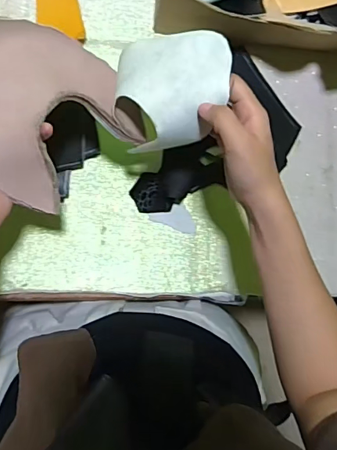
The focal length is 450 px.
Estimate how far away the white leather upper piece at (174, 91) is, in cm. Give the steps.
Edges: (174, 34), (174, 148)
Physical span ~ 10.1 cm
Span in the image = 148 - 34 = 114 px
Depth = focal length * physical span / span in the image = 450 * 10.1 / 114 = 39.9 cm
